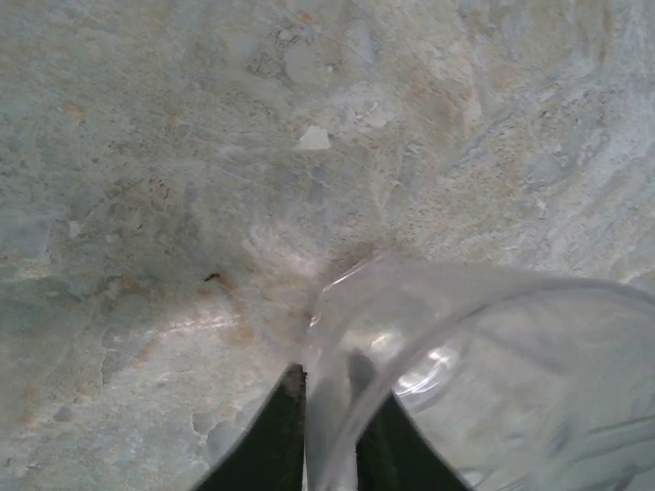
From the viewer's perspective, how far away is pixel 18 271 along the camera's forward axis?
4.39 inches

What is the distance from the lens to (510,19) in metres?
0.151

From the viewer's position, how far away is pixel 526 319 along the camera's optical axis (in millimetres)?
190

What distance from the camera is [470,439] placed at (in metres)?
0.194

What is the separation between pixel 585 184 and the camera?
0.187m

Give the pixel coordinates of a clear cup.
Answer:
[491, 368]

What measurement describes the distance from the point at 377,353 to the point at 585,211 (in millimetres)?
124

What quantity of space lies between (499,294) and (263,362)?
10.9 cm

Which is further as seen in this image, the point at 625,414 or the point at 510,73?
the point at 625,414

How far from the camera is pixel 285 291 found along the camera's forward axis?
14.3cm

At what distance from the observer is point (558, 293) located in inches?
7.72

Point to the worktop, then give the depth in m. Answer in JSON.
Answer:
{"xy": [154, 205], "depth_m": 0.121}

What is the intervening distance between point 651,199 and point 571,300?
0.070m

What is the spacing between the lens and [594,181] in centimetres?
18.8

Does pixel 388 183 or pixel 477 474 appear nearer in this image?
pixel 388 183

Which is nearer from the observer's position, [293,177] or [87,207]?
[87,207]

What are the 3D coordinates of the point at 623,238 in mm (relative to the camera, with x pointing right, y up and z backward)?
(155, 4, -206)

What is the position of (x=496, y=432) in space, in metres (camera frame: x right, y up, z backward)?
(0.086, -0.093, -0.200)

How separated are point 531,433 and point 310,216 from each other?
173mm
